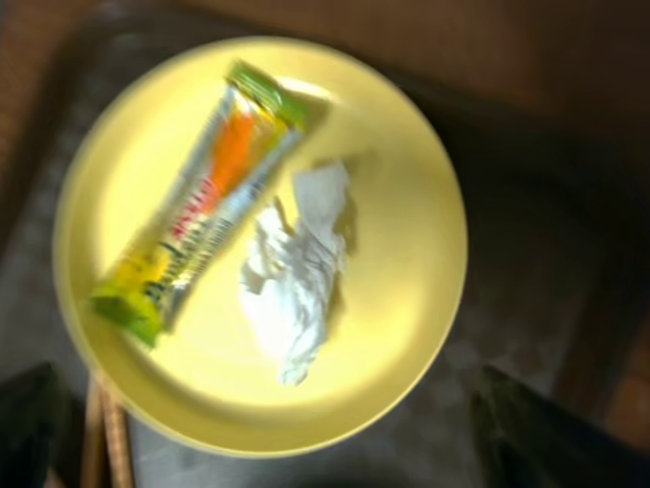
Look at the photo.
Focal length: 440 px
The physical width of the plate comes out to 18.7 centimeters.
